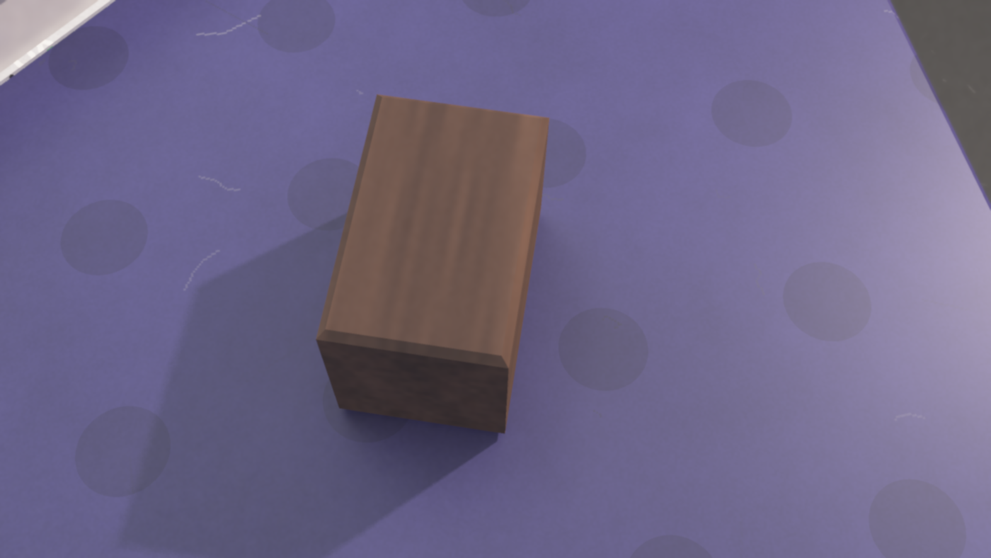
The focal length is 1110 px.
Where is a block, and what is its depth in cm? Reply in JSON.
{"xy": [435, 263], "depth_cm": 19.4}
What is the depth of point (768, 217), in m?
0.242
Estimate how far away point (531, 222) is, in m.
0.200
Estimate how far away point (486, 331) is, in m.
0.188
